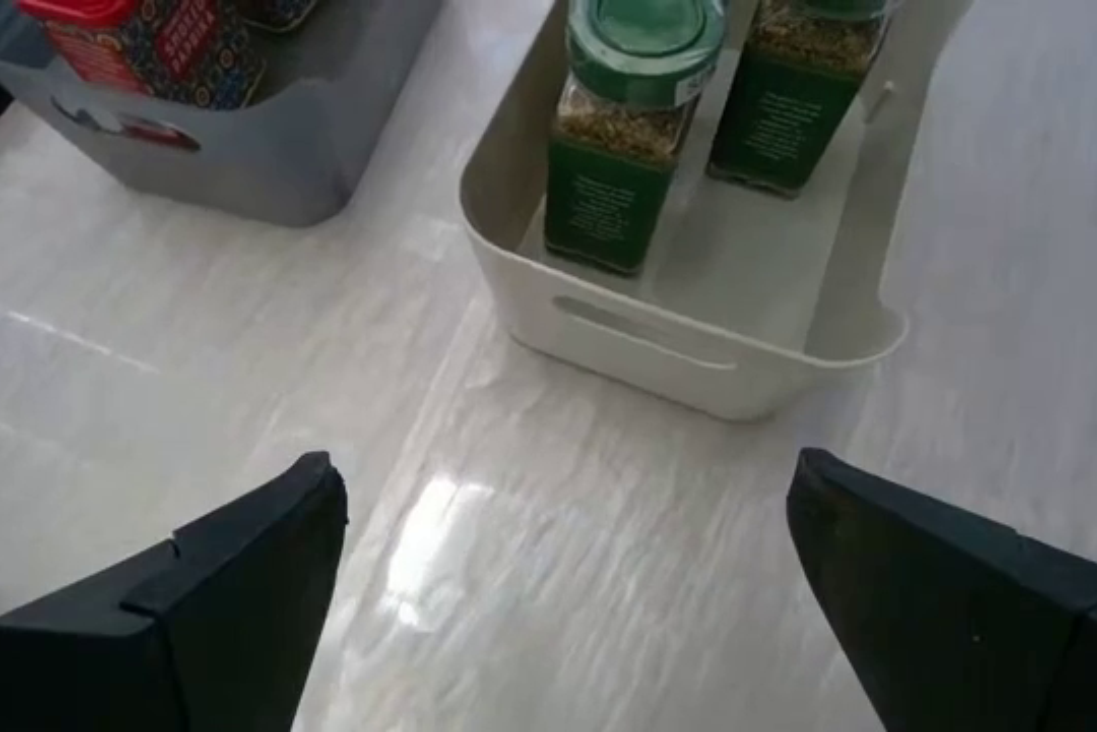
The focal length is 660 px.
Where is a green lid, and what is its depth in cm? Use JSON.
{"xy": [642, 41], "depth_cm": 17.9}
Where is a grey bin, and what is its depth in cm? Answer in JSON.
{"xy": [263, 161], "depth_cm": 24.7}
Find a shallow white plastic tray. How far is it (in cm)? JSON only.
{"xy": [750, 314], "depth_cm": 26.7}
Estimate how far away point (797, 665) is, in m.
0.224
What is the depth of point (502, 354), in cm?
26.9
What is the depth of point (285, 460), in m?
0.258
